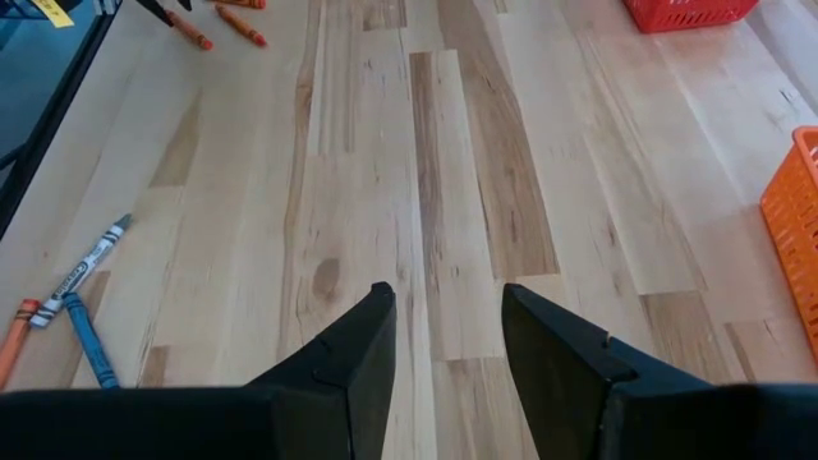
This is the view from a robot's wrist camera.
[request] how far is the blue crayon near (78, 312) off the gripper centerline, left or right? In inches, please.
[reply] left: 9.2 inches
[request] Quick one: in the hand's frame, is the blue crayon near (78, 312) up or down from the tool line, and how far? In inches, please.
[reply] down: 3.5 inches
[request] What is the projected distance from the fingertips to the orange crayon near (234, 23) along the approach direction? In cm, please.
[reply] 37.2 centimetres
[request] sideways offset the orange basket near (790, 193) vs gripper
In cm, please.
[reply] right: 21.4 centimetres
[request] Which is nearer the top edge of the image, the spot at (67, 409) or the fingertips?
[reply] the fingertips
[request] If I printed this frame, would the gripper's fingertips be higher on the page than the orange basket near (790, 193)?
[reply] no
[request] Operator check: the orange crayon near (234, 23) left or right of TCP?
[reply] left
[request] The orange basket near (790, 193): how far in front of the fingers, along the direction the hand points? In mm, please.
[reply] 144 millimetres
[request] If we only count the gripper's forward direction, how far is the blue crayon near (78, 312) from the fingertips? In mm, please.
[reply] 137 millimetres
